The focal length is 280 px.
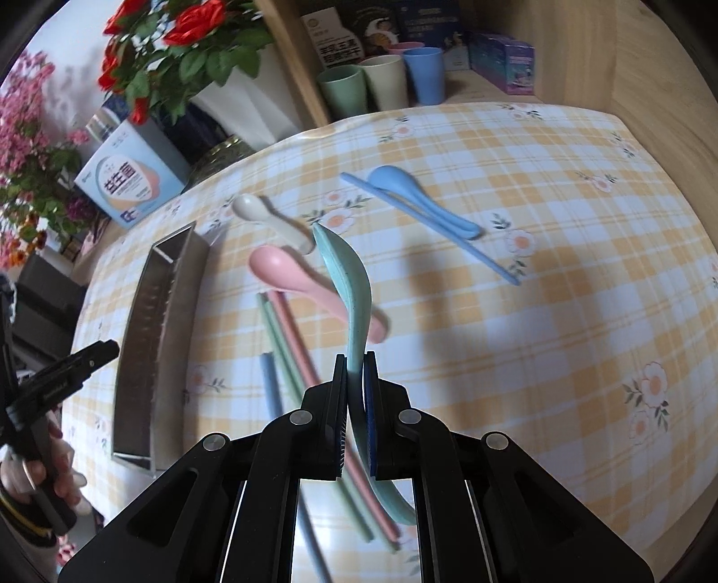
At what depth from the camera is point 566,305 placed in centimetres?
16.8

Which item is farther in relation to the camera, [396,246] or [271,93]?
[271,93]

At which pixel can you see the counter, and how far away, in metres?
(561, 314), 0.167 metres

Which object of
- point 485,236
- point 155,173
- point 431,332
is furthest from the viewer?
point 155,173

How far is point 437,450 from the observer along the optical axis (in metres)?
0.064

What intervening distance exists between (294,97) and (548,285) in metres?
0.421

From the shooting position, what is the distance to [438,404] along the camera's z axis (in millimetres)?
169

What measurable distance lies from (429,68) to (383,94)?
0.092m

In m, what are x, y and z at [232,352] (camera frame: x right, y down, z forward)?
(-0.112, 0.050, 0.235)

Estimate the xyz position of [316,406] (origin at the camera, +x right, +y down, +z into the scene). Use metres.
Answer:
(-0.013, 0.037, 0.087)

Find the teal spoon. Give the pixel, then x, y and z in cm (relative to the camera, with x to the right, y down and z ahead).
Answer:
[352,287], at (-0.1, -0.4, 12.2)

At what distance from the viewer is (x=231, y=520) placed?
5.1 centimetres

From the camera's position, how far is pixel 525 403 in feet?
0.492

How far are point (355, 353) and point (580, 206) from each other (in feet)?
0.890

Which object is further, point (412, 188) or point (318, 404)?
point (412, 188)

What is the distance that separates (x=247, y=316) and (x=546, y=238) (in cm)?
28.4

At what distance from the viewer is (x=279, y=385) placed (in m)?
0.207

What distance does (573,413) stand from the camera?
0.438 feet

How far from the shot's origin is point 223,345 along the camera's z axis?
0.791 ft
